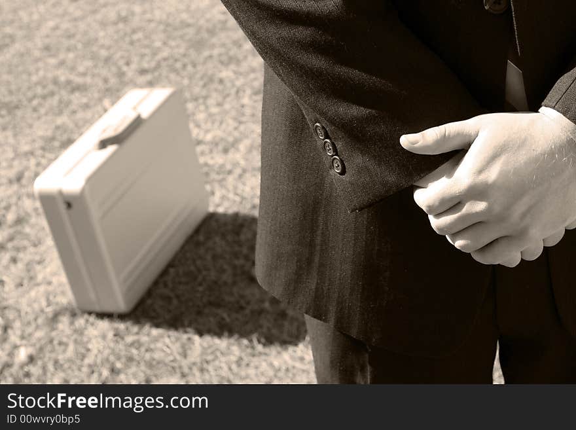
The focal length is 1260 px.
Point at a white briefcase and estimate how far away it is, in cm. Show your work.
Location: (124, 198)
Edge pixels: (87, 310), (162, 88)
Span in pixels = sqrt((162 - 87)^2 + (310 - 88)^2) = 234 px
Real span: about 47.0 cm
Depth = focal length * real span / span in pixels = 1260 * 47.0 / 234 = 253.1 cm
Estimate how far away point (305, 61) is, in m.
1.54
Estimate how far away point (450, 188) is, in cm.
151.7
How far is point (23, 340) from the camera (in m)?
2.51
